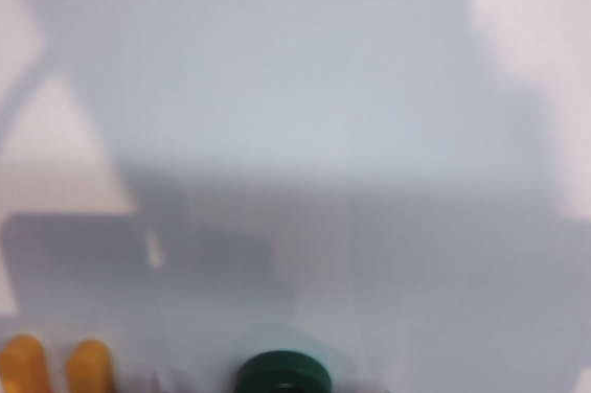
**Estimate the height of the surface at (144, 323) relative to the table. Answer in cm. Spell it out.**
Zero centimetres

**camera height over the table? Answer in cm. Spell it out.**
Nine centimetres

